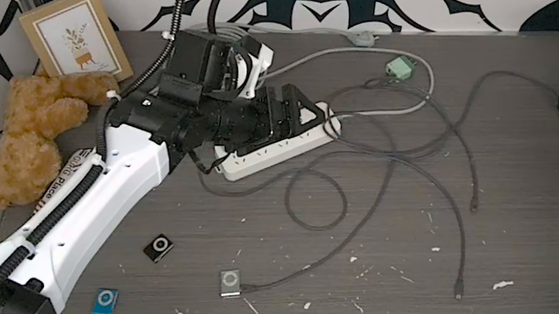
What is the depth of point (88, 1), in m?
1.06
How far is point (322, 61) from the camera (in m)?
1.18
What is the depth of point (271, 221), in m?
0.96
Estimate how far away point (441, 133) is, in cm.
106.8
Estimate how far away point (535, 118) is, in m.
1.10
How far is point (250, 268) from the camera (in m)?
0.91
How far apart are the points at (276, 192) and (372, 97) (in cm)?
27.6
